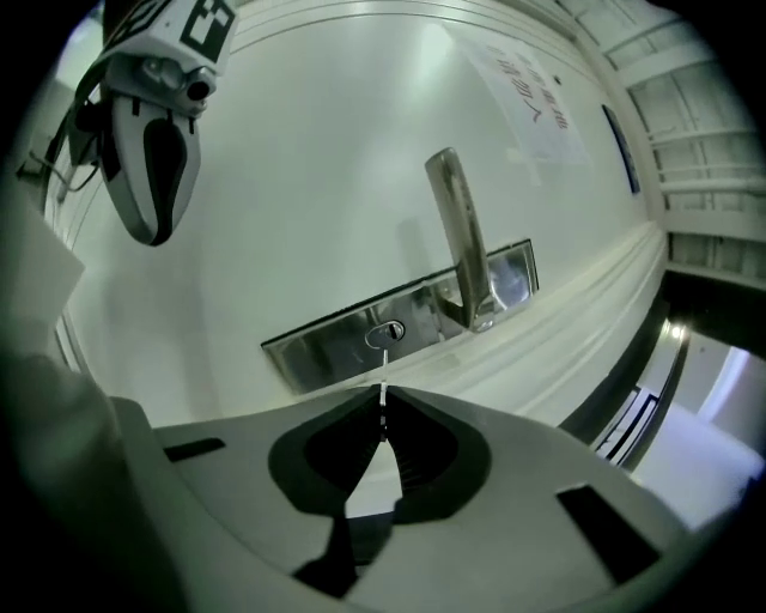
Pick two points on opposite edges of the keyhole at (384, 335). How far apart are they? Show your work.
Actual span ≈ 3.9 cm
Opposite edges: (368, 344), (403, 326)
Span in pixels = √((403 − 368)² + (344 − 326)²) = 39 px
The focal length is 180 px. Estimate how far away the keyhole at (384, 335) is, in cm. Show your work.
Depth = focal length × actual span / span in pixels = 180 × 3.9 / 39 = 18.0 cm
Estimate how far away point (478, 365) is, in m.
0.175
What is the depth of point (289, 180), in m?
0.148
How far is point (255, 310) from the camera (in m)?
0.169
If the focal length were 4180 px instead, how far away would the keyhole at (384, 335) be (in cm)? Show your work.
Depth = focal length × actual span / span in pixels = 4180 × 3.9 / 39 = 418.0 cm
